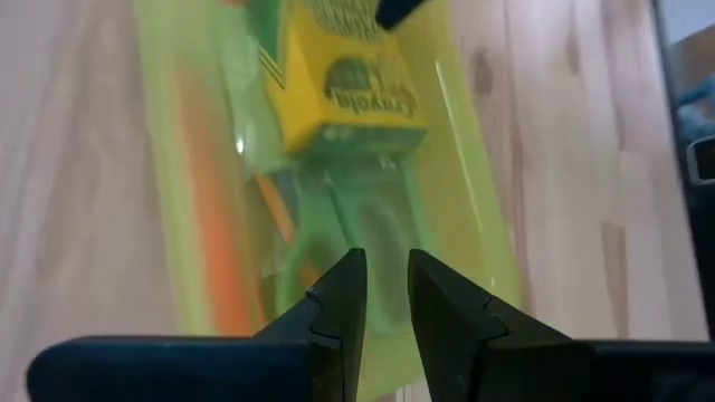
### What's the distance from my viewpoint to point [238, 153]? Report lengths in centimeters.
18.1 cm.

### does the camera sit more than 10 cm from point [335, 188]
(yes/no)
Yes.

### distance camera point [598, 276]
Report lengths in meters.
0.278 m.

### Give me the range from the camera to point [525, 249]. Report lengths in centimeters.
25.0 cm.

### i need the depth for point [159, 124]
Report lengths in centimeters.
16.5 cm.

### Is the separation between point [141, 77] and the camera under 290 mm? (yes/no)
Yes.

